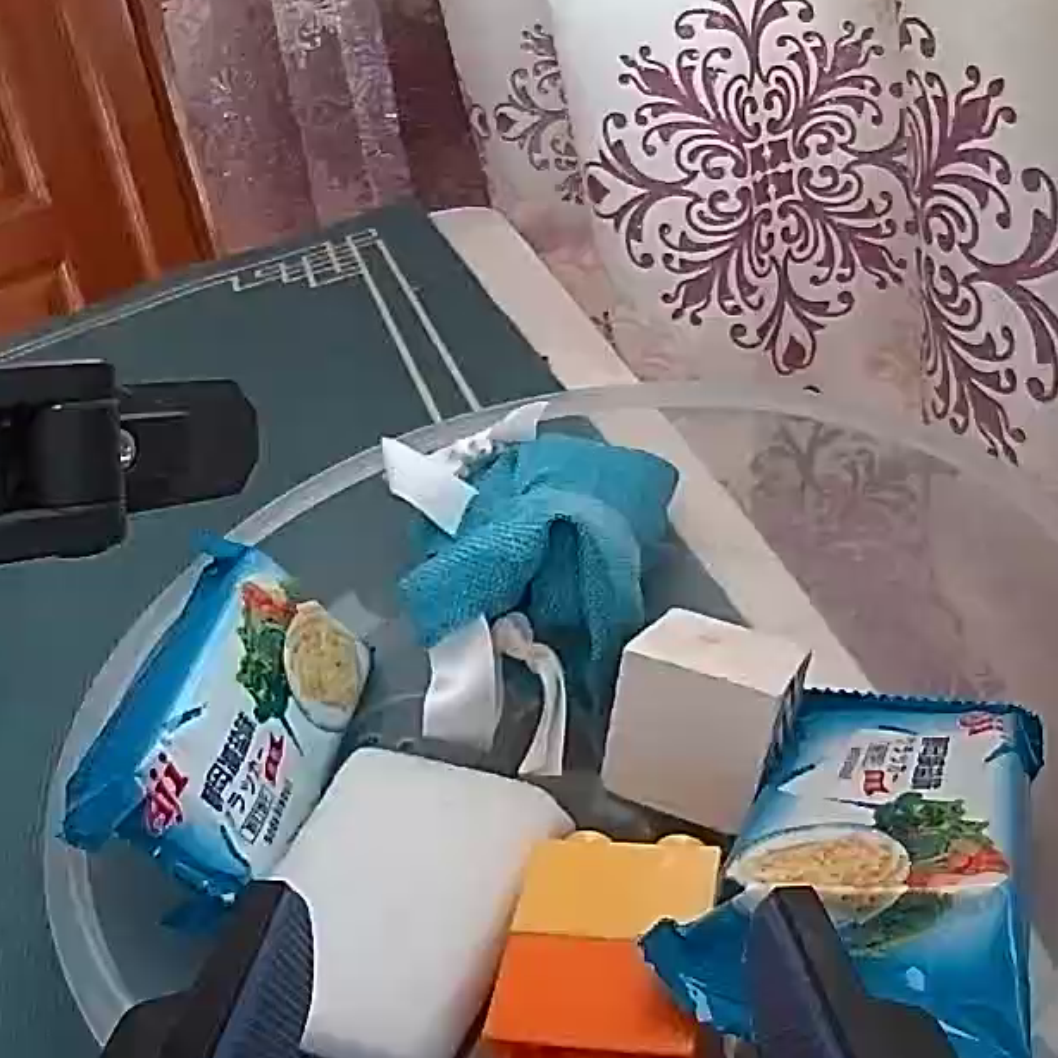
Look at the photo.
Question: Suppose the arm on whichever side of the frame is closer handles the white box seen at [707, 693]. Is that the left-side arm?
(A) no
(B) yes
Answer: A

Question: Trimming the image upward from its lower edge, which of the orange toy brick seen at [591, 1043] or the packet seen at [219, 748] is the first to be trimmed off?
(A) the packet
(B) the orange toy brick
Answer: B

Question: Swiping on a touchscreen showing this image from the packet seen at [219, 748] straight over to the orange toy brick seen at [591, 1043], would the swipe go left or right?
(A) right
(B) left
Answer: A

Question: Want the white box seen at [707, 693] closer to the image centre? Push it from which side, right or left?
(A) left
(B) right
Answer: B

Question: Is less or more of the packet seen at [219, 748] found on the photo's right half than on its left half?
(A) more
(B) less
Answer: B

